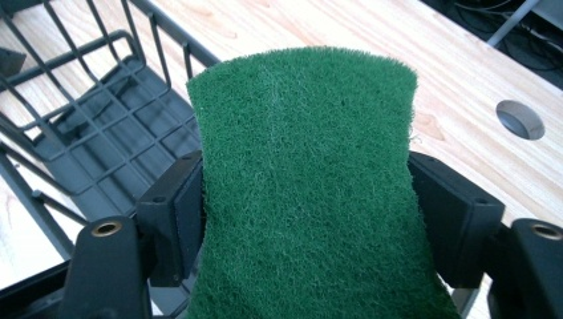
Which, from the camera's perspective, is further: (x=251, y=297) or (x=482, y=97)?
(x=482, y=97)

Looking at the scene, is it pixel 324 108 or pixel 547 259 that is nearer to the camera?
pixel 547 259

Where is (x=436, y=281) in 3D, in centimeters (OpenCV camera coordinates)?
(4.0, 3.1, 7.3)

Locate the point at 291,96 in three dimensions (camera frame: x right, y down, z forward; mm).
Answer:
(3, -17, 79)

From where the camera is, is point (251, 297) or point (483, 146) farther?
point (483, 146)

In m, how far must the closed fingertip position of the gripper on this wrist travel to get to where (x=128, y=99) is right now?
0.153

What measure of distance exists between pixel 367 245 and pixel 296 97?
4.3 cm

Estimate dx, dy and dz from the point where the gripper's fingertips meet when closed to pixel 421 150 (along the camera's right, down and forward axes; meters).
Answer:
(0.116, -0.014, 0.142)

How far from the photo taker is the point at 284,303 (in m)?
0.070

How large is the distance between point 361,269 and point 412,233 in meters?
0.017

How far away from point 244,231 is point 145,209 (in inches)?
0.97

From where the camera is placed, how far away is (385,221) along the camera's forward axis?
7.5cm

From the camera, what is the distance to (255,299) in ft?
0.232

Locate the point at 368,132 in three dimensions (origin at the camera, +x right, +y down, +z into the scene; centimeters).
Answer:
(2.4, -0.7, 7.8)

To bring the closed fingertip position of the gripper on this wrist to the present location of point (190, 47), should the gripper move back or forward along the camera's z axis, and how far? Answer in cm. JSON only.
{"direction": "forward", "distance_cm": 2.7}

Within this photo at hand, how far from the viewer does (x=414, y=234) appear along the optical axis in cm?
7.6

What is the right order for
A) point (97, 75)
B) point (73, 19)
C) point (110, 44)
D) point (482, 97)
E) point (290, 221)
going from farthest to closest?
point (482, 97), point (73, 19), point (97, 75), point (110, 44), point (290, 221)

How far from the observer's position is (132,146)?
190 millimetres

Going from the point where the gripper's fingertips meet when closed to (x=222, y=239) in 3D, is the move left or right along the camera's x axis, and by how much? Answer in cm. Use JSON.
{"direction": "left", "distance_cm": 2.4}

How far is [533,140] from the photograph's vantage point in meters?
0.283

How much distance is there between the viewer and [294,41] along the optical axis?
0.298 m

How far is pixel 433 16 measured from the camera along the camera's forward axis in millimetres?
361

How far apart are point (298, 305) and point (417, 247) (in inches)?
1.34

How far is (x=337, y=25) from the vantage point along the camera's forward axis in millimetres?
322

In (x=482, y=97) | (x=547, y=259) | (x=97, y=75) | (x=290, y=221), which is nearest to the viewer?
(x=547, y=259)

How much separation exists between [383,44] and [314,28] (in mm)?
78
